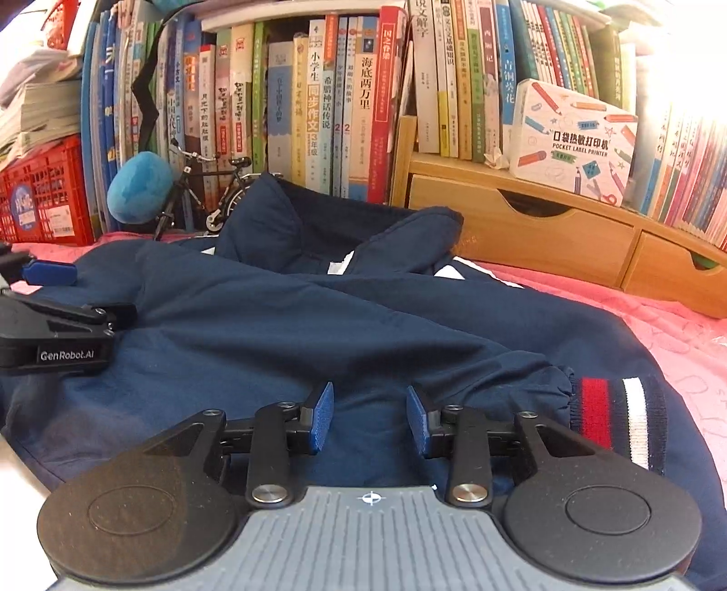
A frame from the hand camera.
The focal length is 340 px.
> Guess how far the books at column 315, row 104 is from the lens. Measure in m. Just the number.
0.268
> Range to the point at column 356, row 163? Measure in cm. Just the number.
29.5
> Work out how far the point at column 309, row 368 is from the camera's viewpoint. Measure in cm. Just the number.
16.3
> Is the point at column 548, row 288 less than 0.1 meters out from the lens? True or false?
false
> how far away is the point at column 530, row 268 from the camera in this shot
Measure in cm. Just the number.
28.7
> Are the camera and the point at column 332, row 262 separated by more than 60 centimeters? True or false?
false
